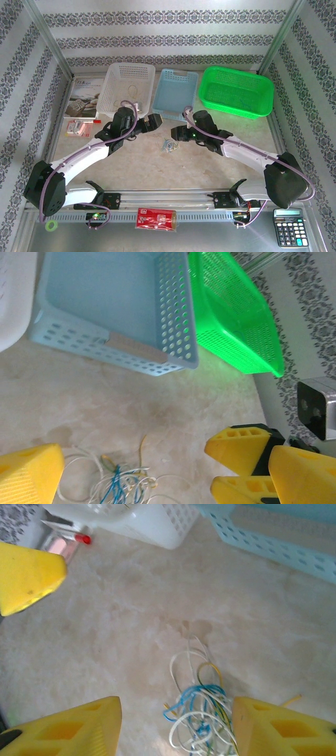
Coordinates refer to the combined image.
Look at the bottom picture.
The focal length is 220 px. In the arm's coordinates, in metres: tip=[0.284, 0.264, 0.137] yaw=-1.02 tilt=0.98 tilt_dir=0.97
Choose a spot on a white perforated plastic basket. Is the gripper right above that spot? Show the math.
White perforated plastic basket: pixel (159, 517)
Where the gripper would land: (249, 713)
Offset right in the image ≈ -0.049 m
Offset up in the image ≈ 0.192 m
Image right, in the arm's axes = (cos(yaw), sin(yaw)) = (cos(-1.02), sin(-1.02)) = (0.523, -0.852)
Image up, in the arm's axes = (-sin(yaw), cos(yaw)) = (0.852, 0.523)
Move = offset right × image right + offset up × image up = -0.049 × (0.523, -0.852) + 0.192 × (0.852, 0.523) = (0.138, 0.142) m
New position = tip + move = (0.284, 0.264) + (0.138, 0.142) = (0.422, 0.406) m
Distance to move = √(0.138² + 0.142²) = 0.198 m
Lined up (within 0.02 m)? 0.198 ≥ 0.02, so no
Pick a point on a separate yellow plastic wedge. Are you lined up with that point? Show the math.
Separate yellow plastic wedge: pixel (26, 573)
Where the gripper would land: (249, 713)
Offset right in the image ≈ -0.108 m
Offset up in the image ≈ 0.092 m
Image right, in the arm's axes = (cos(yaw), sin(yaw)) = (cos(-1.02), sin(-1.02)) = (0.523, -0.852)
Image up, in the arm's axes = (-sin(yaw), cos(yaw)) = (0.852, 0.523)
Move = offset right × image right + offset up × image up = -0.108 × (0.523, -0.852) + 0.092 × (0.852, 0.523) = (0.022, 0.140) m
New position = tip + move = (0.284, 0.264) + (0.022, 0.140) = (0.306, 0.404) m
Distance to move = √(0.022² + 0.140²) = 0.142 m
Lined up (within 0.02 m)? 0.142 ≥ 0.02, so no
